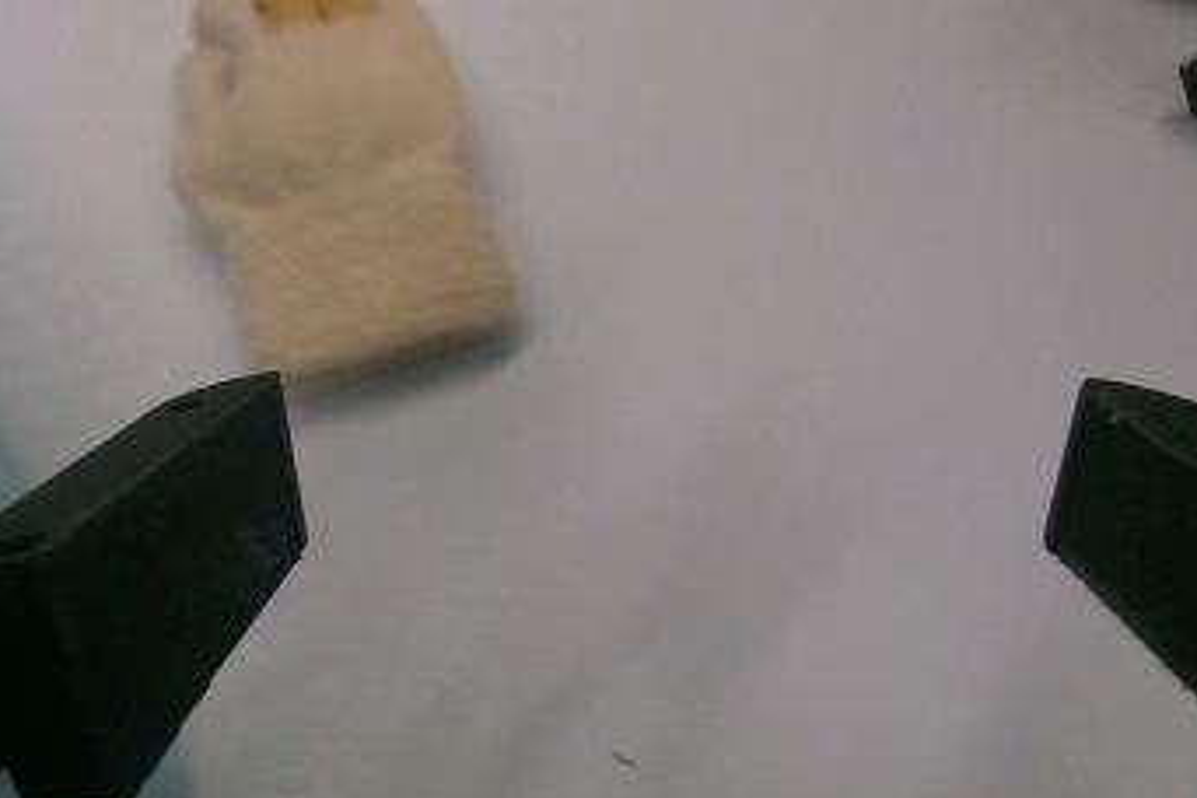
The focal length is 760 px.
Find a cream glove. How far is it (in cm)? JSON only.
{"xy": [344, 194], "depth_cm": 21.0}
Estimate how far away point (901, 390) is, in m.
0.212
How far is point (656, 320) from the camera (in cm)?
22.3
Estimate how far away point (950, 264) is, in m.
0.234
